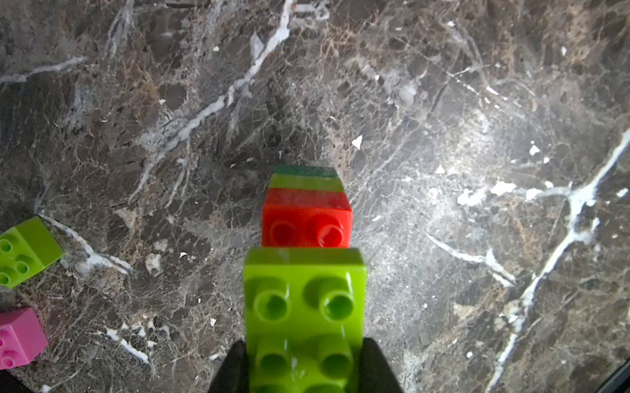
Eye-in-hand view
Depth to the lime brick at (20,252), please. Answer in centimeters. I'd say 19.2 centimeters.
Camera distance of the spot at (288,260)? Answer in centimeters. Its depth is about 8.2 centimeters.
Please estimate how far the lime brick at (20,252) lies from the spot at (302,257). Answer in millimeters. Estimated: 217 millimeters.
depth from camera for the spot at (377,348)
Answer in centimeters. 9.1 centimeters from the camera.
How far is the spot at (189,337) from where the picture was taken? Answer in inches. Roughly 9.3 inches.
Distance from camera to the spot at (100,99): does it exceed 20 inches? No.
